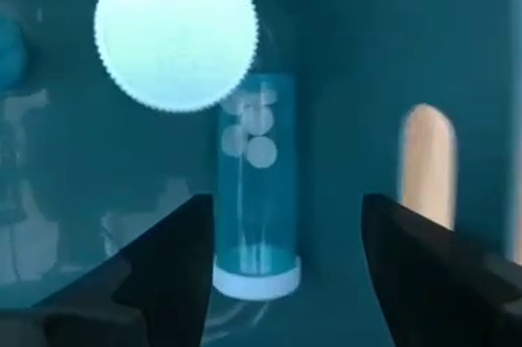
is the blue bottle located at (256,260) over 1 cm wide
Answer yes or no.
Yes.

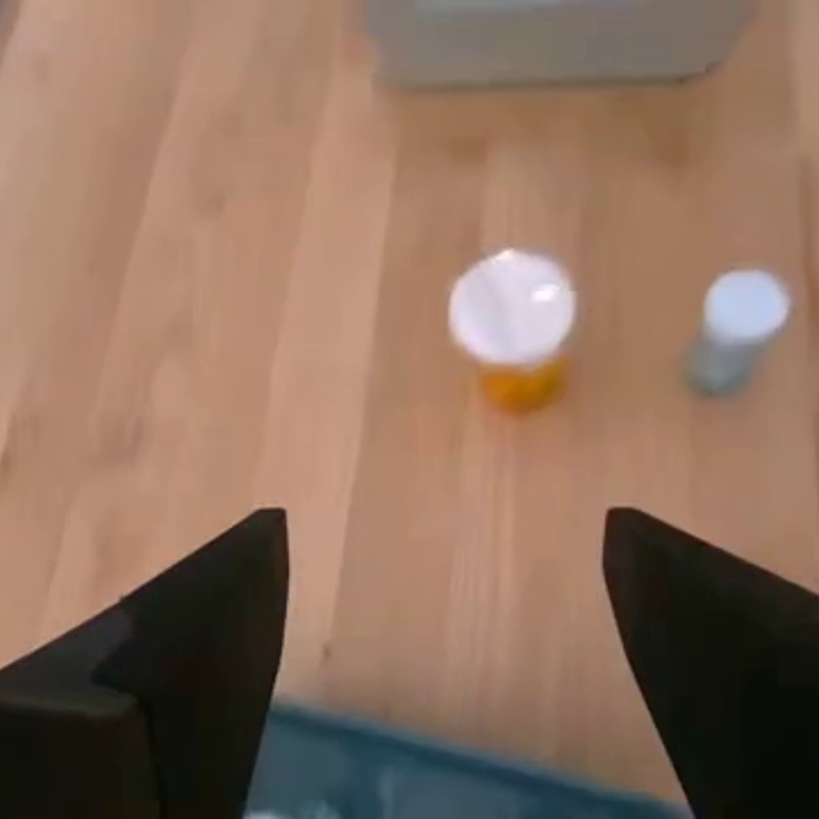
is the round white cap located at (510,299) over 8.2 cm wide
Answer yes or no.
No.

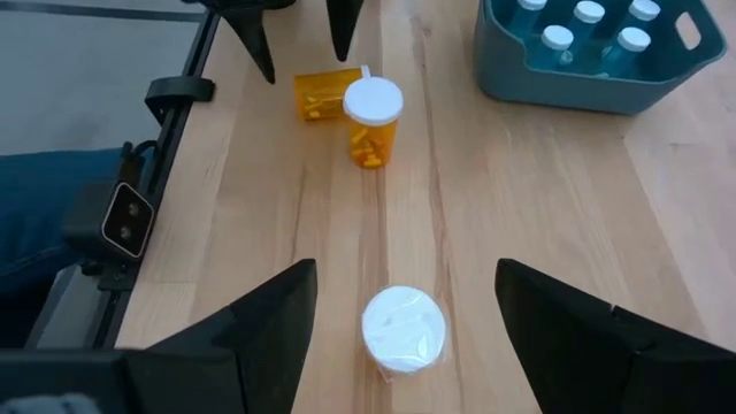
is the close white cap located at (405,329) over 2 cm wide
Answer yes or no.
Yes.

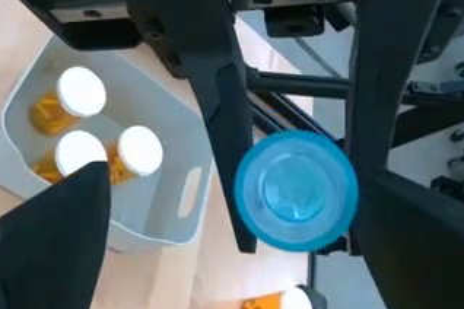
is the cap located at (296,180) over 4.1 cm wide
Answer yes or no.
No.

